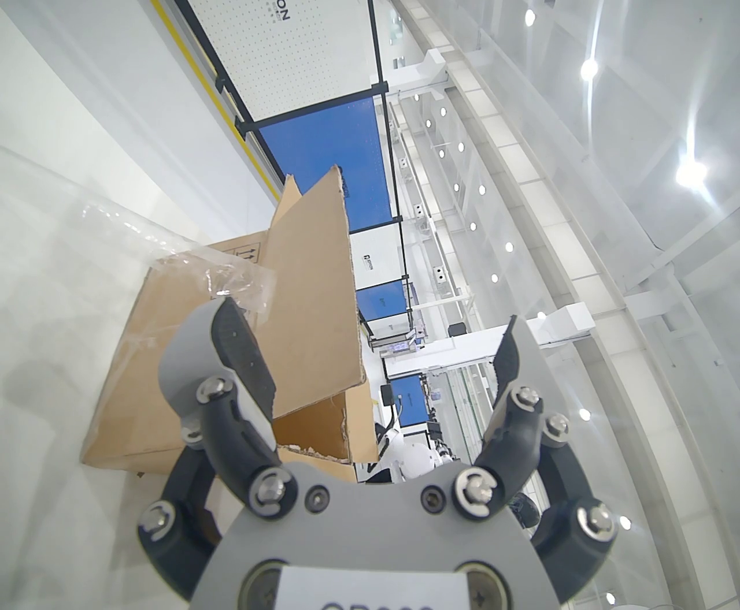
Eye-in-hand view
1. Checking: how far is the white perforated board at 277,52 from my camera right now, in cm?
~167.9 centimeters.
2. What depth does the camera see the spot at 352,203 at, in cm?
~291.4 centimeters.
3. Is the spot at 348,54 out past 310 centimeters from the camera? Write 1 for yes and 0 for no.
0
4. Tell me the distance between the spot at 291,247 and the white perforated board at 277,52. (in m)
~2.168 meters.
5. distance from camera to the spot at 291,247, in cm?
~28.4 centimeters.
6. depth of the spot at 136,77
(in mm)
~1150 millimeters.
